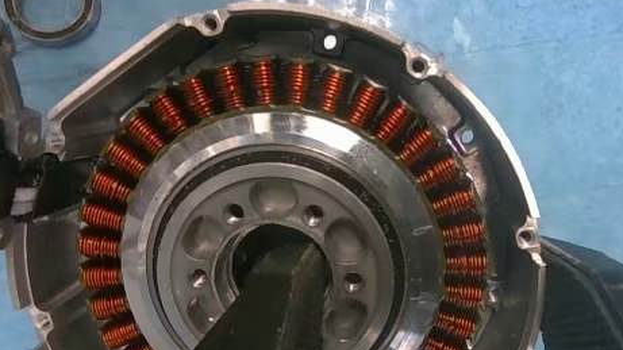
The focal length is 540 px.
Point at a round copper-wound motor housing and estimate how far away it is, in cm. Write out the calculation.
Pixel: (254, 122)
Edges: (65, 197), (540, 305)
Size in the image = sqrt((540 - 65)**2 + (305 - 197)**2) = 487 px
Physical size ~ 9.1 cm
Depth = focal length * physical size / size in the image = 540 * 9.1 / 487 = 10.1 cm
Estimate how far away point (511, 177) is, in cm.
9.9
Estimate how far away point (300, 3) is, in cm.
13.3
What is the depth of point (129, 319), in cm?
10.5
